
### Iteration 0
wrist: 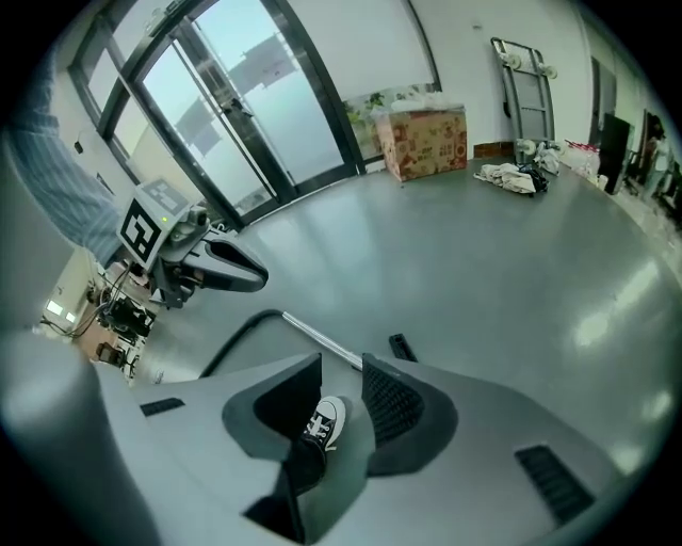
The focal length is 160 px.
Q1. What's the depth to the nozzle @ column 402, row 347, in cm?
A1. 46.0

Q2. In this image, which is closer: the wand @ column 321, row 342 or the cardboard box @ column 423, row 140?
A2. wand

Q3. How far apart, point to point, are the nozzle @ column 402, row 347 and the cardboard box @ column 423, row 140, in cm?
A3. 131.9


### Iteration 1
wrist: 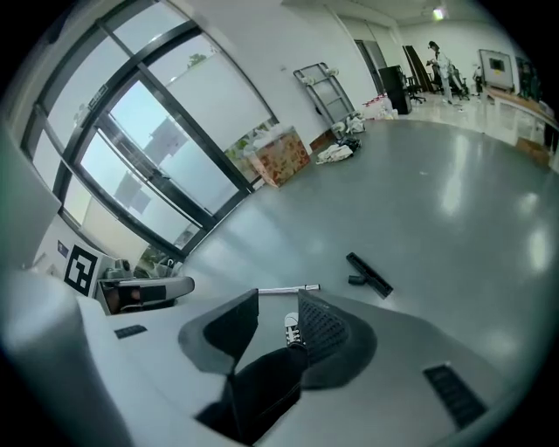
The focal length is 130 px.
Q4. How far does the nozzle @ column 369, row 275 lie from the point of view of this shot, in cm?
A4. 52.5

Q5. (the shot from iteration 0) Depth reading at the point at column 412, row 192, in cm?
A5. 99.0

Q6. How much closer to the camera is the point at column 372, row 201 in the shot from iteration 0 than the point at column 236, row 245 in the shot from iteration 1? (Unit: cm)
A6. 23.0

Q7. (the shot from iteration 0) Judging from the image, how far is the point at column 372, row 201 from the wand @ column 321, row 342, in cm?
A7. 99.0

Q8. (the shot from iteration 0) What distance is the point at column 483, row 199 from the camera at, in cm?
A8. 72.1

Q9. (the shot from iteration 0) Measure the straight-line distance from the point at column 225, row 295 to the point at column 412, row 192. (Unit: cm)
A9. 151.6

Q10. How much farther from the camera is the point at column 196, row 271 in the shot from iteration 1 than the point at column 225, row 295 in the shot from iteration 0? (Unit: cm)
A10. 43.8

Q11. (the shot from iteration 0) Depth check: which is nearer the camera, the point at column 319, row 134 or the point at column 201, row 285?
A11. point at column 201, row 285

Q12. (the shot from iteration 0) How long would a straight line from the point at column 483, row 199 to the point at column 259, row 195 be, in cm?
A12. 200.0

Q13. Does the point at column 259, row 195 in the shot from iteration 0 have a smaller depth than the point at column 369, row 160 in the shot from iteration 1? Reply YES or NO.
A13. NO.

